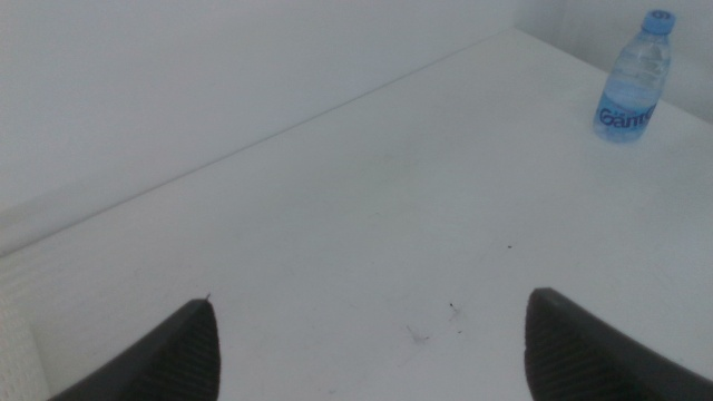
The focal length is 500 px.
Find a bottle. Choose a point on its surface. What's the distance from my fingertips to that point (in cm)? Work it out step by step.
Where the fingertips would meet: pixel (378, 324), depth ≈ 11.9 cm
Bottle: pixel (640, 71), depth ≈ 57.7 cm
Ahead = object depth − fingertip depth = 57.7 − 11.9 = 45.8 cm
Right of the fingertips ≈ 31.3 cm
Down from the fingertips ≈ -17.9 cm
Distance = √(ahead² + right² + down²) = √(45.8² + 31.3² + (-17.9)²) = 58.3 cm
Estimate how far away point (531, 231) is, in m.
0.566
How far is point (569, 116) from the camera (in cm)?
69.4
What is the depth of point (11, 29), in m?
0.458
